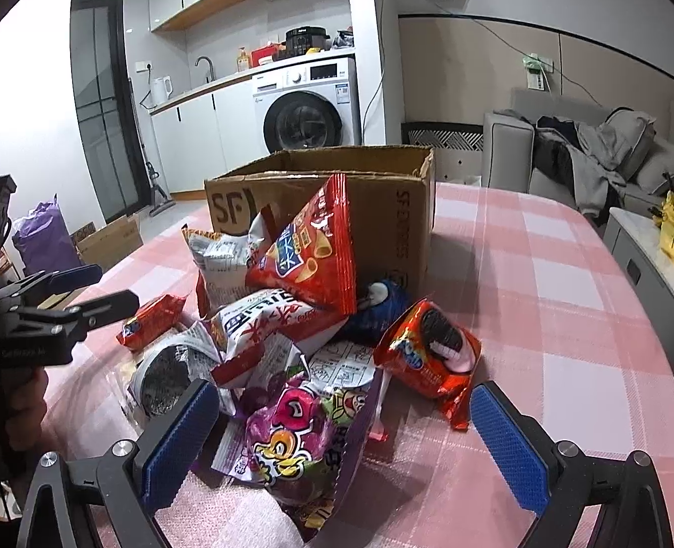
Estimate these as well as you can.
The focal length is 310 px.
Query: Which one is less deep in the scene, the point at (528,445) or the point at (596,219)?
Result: The point at (528,445).
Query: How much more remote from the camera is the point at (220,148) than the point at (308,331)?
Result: 2333 millimeters.
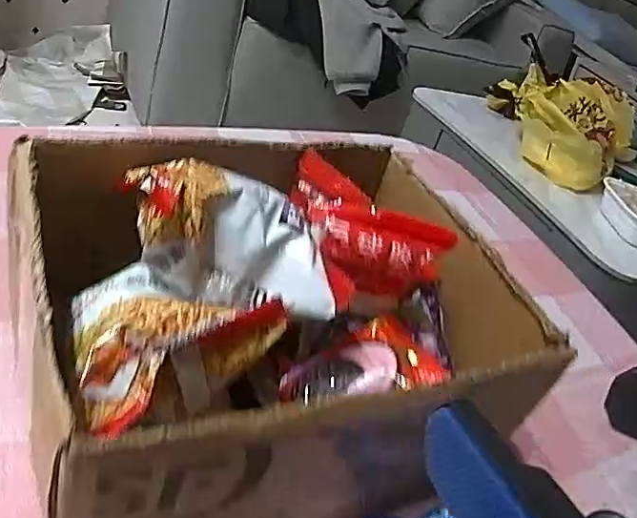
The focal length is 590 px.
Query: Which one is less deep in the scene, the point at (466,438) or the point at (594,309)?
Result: The point at (466,438).
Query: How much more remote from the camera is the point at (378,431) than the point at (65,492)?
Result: 48 millimeters.
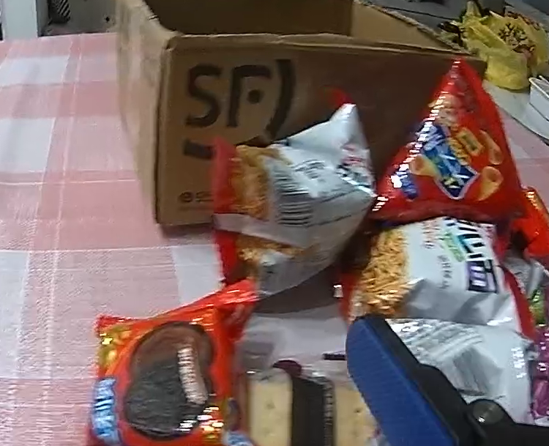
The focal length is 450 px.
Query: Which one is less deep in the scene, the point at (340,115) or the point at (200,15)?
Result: The point at (340,115).
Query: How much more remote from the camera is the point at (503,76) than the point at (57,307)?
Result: 862 millimeters.
